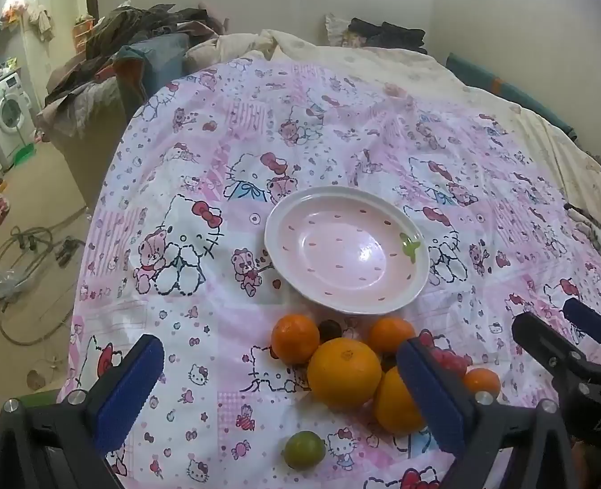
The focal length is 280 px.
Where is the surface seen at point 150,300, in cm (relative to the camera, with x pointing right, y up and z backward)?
(-14.4, -5.2, -23.3)

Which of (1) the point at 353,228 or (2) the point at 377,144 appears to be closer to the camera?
(1) the point at 353,228

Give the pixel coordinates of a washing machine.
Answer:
[10, 111]

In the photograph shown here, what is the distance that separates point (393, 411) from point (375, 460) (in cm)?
4.7

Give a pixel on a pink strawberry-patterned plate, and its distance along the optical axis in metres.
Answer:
(347, 250), 0.338 metres

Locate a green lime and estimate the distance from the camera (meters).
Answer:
[304,450], 0.157 meters

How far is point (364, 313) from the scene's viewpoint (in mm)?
245

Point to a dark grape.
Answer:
[330, 331]

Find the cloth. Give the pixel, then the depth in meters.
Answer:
[233,151], 0.439 meters

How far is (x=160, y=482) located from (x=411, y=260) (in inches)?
13.57

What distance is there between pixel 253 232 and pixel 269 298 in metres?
0.09

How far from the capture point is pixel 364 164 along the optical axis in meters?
0.45

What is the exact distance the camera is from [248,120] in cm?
50.5

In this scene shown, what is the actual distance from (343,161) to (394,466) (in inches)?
16.59

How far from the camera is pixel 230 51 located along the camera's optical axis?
746 mm

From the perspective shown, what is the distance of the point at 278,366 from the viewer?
0.22 metres

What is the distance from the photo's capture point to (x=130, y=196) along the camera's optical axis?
0.35 m

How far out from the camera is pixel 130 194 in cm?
35.1

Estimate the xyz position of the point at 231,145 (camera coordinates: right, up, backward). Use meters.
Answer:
(-0.118, 0.173, -0.450)

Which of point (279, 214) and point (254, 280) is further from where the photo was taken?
point (279, 214)

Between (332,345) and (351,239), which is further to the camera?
(351,239)

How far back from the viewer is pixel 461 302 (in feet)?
0.94
